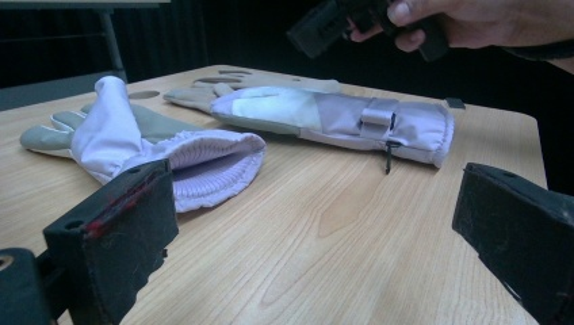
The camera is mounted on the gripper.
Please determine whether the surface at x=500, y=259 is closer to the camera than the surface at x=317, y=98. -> Yes
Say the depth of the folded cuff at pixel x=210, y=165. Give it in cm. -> 23.6cm
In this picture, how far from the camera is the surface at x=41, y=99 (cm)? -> 135.4cm
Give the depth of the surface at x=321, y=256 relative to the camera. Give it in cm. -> 17.5cm
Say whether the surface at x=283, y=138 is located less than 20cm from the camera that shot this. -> No
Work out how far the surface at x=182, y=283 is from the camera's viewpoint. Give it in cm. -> 15.8cm
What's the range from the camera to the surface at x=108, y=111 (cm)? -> 25.5cm
